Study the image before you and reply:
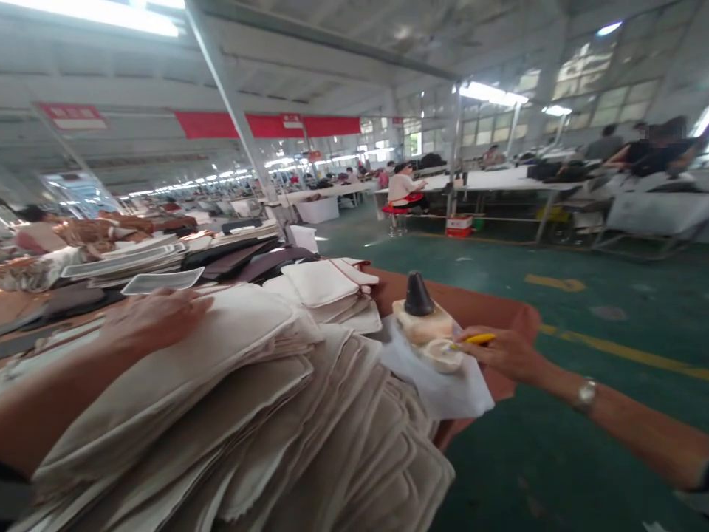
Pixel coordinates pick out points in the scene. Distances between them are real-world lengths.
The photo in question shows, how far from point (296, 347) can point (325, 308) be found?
267 mm

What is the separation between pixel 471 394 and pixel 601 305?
1918 mm

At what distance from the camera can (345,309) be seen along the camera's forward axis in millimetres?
633

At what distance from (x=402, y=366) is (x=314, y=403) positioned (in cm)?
25.6

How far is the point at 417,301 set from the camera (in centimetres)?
50.3

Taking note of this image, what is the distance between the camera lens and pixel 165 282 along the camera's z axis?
3.651 feet

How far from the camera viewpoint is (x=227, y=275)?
1.057 m

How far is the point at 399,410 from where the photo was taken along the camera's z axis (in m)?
0.347

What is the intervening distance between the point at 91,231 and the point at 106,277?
22.54 inches

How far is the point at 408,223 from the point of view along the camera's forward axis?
405.2cm

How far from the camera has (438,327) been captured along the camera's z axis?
0.511m

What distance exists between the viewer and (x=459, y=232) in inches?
130.51

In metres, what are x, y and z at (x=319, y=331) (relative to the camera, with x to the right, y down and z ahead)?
(-0.062, 0.156, 0.410)

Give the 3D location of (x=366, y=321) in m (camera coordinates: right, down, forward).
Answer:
(0.030, 0.196, 0.611)

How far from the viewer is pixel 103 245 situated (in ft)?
4.712

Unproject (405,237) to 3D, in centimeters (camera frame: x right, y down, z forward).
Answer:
(84.9, -63.4, 388.1)
